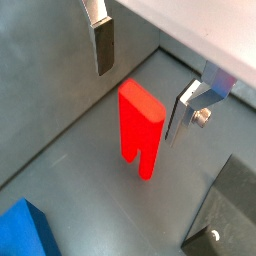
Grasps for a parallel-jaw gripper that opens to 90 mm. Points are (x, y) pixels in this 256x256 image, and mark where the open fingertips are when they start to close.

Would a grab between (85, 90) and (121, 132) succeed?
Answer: No

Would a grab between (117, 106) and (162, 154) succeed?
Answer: Yes

